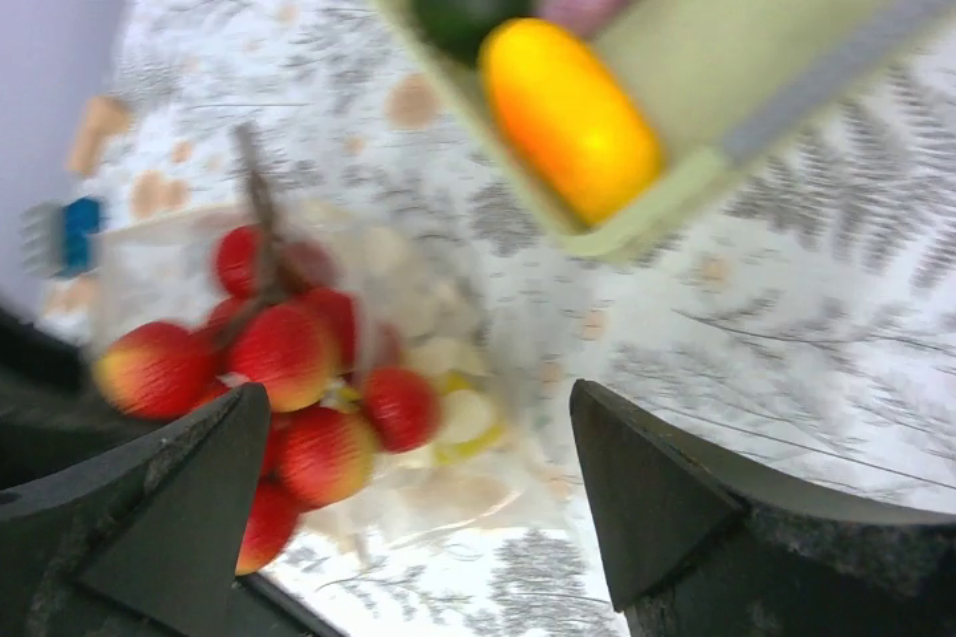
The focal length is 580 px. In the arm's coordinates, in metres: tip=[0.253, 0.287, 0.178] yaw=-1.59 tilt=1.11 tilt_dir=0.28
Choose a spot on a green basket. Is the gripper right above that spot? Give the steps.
Green basket: at (730, 67)
Where the gripper would land: (594, 404)
Gap right in the image: about 0.076 m
Gap up in the image: about 0.161 m
Image right, in the arm's axes = (cos(yaw), sin(yaw)) = (cos(-1.59), sin(-1.59)) = (-0.019, -1.000)
Image up, in the arm's axes = (-sin(yaw), cos(yaw)) = (1.000, -0.019)
Move = gap right * image right + gap up * image up = 0.076 * (-0.019, -1.000) + 0.161 * (1.000, -0.019) = (0.160, -0.079) m
Target = tip + move = (0.253, 0.287) + (0.160, -0.079) = (0.413, 0.208) m
Length of the move = sqrt(0.160^2 + (-0.079)^2) = 0.178 m
Lined up (within 0.02 m)? 0.178 >= 0.02, so no
